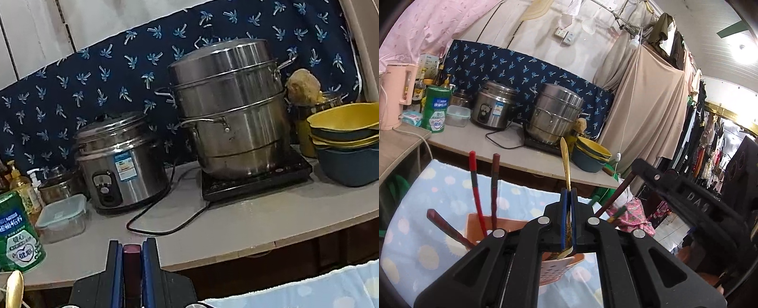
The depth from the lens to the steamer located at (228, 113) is seventy-two centimetres.
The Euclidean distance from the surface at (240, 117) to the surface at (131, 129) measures thirty-two centimetres.
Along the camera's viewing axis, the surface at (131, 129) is eighty-eight centimetres out.
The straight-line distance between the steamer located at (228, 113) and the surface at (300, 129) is twenty-nine centimetres.
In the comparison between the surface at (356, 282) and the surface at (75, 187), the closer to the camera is the surface at (356, 282).
